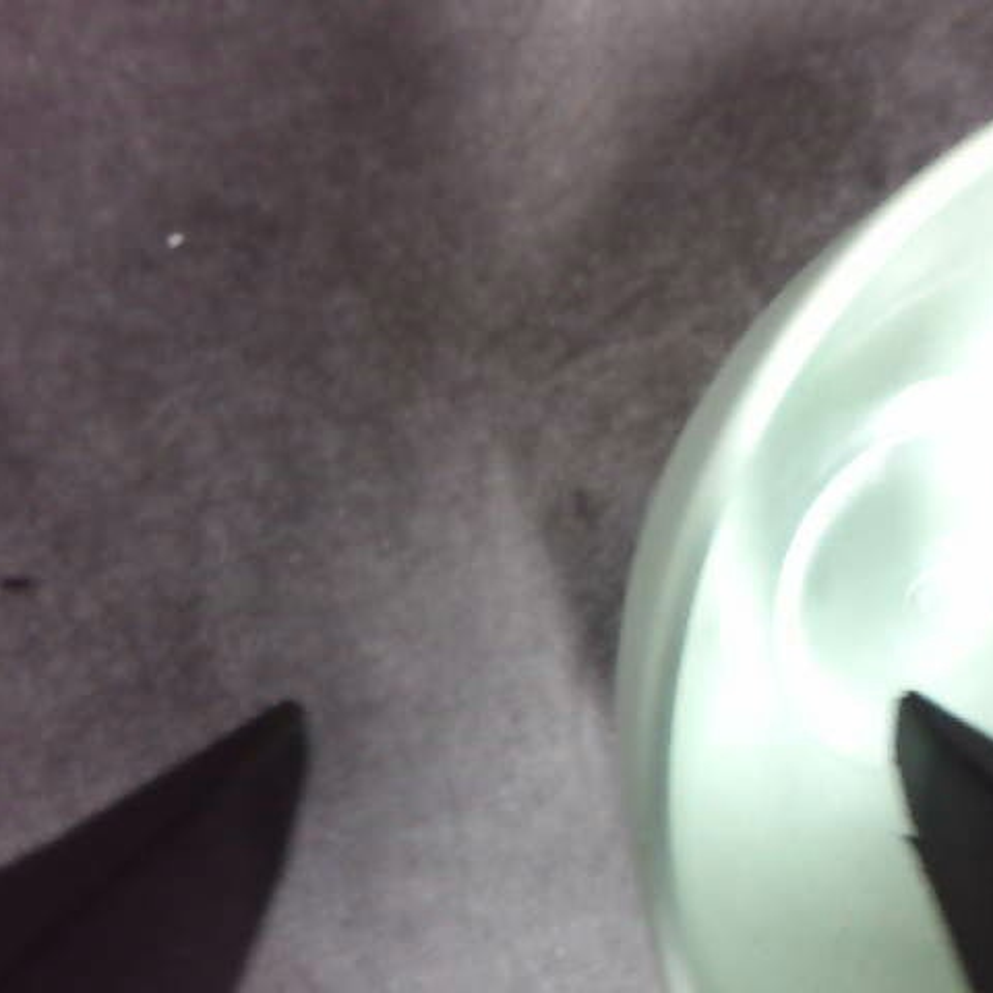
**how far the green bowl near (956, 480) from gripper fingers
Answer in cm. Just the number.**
6.7

